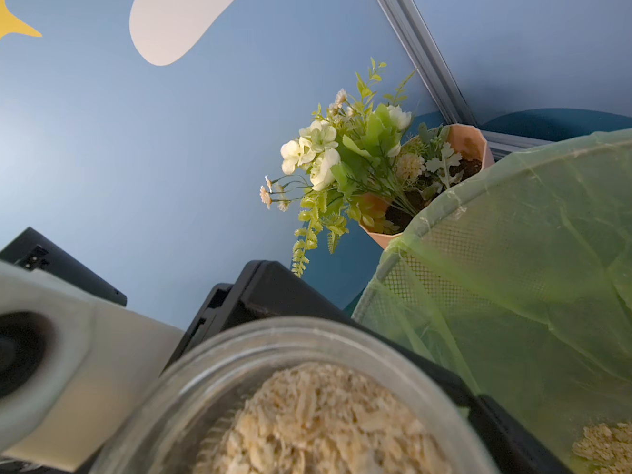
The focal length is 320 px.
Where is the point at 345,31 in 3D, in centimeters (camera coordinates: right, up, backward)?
(4.7, 31.3, -52.5)

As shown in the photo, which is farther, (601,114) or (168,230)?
(168,230)

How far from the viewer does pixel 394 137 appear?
0.406 metres

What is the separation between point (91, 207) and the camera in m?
0.511

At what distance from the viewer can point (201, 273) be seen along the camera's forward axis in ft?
2.012

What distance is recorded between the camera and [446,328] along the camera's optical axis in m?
0.256

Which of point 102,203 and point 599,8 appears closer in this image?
point 599,8

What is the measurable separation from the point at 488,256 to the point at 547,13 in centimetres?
31.5

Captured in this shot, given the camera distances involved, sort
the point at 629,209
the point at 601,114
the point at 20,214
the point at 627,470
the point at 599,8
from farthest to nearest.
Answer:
1. the point at 20,214
2. the point at 601,114
3. the point at 599,8
4. the point at 627,470
5. the point at 629,209

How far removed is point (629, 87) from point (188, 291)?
704mm

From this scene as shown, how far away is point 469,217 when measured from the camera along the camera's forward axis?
0.761ft

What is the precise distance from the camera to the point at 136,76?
46.4 centimetres

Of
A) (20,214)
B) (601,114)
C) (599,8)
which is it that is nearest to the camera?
(599,8)

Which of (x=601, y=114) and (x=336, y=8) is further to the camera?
(x=336, y=8)

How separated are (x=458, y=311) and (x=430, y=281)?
0.036 m

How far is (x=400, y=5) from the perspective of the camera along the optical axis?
1.699ft

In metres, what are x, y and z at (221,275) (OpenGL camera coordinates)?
(-0.187, -0.070, -0.627)

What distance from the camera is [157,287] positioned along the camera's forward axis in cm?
59.8

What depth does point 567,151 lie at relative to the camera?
192mm

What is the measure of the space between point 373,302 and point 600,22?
372mm

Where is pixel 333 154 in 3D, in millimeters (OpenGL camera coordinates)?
(22, 97, -405)

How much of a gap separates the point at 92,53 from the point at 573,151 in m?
0.560

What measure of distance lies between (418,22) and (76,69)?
0.523 m
